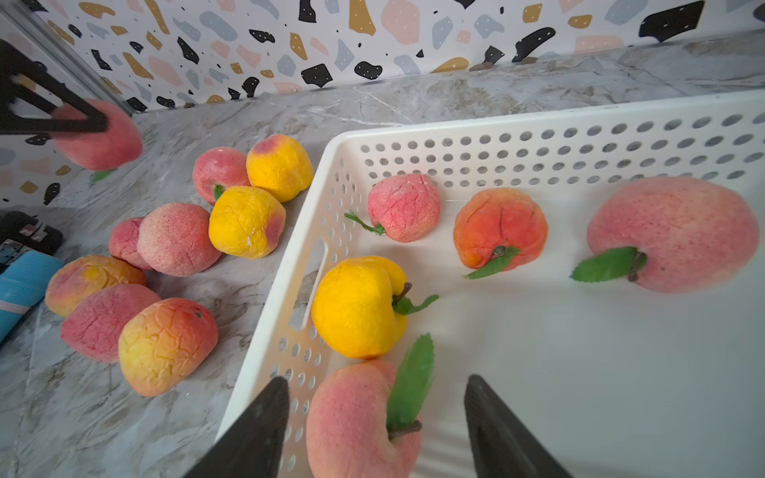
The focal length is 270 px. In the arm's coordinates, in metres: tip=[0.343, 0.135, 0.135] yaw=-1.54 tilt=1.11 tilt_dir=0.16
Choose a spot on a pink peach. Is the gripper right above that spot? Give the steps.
Pink peach: at (355, 423)
Where the gripper would land: (407, 410)
Error right in the picture ≈ -0.026 m
Error up in the picture ≈ -0.006 m
Picture right, in the arm's axes = (cos(yaw), sin(yaw)) = (cos(-1.54), sin(-1.54)) = (0.031, -1.000)
Picture up, in the arm's axes = (-sin(yaw), cos(yaw)) = (1.000, 0.031)
Move = error right × picture right + error up × picture up = -0.026 × (0.031, -1.000) + (-0.006) × (1.000, 0.031) = (-0.007, 0.026) m
Goal = tip + move = (0.343, 0.135) + (-0.007, 0.026) = (0.336, 0.161) m
Distance to move = √((-0.007)² + 0.026²) = 0.027 m
Lined up (within 0.02 m)? 0.027 ≥ 0.02, so no
